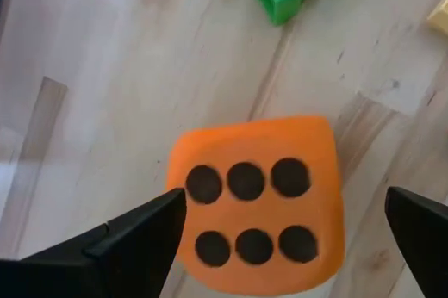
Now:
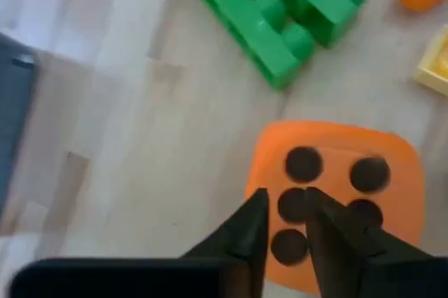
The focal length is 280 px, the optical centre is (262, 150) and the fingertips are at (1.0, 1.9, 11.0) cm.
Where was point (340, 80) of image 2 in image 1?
[347, 18]
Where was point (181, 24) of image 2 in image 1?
out of view
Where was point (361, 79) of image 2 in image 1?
[370, 19]
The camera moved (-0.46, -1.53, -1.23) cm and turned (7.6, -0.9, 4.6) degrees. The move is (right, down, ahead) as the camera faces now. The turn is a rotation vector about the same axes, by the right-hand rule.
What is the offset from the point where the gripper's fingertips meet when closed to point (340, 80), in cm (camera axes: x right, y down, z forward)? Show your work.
Match in image 1: (347, 18)
Lens distortion: small
Without the rotation = (347, 18) rotated by (-7.6, 0.9, -4.6) degrees = (338, 54)
Disparity in y = 54 - 80 = -26 px
Pixels from centre = 54 - 150 = -96 px
Depth = (focal length * move down - pixels from centre * move ahead) / disparity = (280 * (-1.53) - (-96) * (-1.23)) / (-26) = (-428.4 - 118.08) / (-26) = -546.48 / (-26) = 21.0 cm
Right of the camera = (x - centre x) * depth / focal length = (340 - 262) * 21.0 / 280 = 5.8 cm
Down from the camera = (y - centre y) * depth / focal length = (80 - 150) * 21.0 / 280 = -5.2 cm
From the fingertips = (right, down, depth) - fingertips = (5.8, -5.2, 21.0) - (1.0, 1.9, 11.0) = (4.8, -7.1, 10.0) cm
If I closed now, would that point be between the fingertips? no
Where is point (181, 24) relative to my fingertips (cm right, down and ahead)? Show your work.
Match in image 1: out of view, so can't triangulate
Estimated depth ~ 22.4 cm
Right of the camera = (x - centre x) * depth / focal length = (181 - 262) * 22.4 / 280 = -6.5 cm
Down from the camera = (y - centre y) * depth / focal length = (24 - 150) * 22.4 / 280 = -10.1 cm
From the fingertips = (right, down, depth) - fingertips = (-6.5, -10.1, 22.4) - (1.0, 1.9, 11.0) = (-7.5, -12.0, 11.4) cm
If I closed now, would that point be between the fingertips? no
